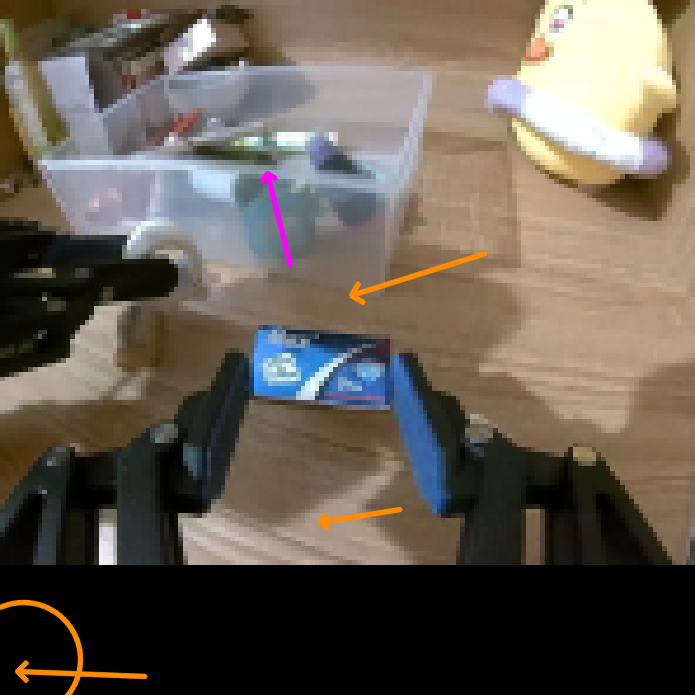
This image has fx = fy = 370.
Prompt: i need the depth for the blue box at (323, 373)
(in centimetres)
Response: About 12.0 centimetres.

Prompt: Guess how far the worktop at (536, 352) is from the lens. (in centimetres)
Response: About 17.0 centimetres.

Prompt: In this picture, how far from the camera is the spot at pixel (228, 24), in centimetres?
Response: About 32.3 centimetres.

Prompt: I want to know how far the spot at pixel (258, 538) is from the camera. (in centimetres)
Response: About 11.8 centimetres.

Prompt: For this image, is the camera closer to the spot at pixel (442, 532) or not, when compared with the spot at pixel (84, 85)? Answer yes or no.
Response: Yes.

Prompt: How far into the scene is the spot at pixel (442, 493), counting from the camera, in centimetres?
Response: About 6.6 centimetres.

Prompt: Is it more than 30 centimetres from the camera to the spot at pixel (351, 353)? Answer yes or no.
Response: No.

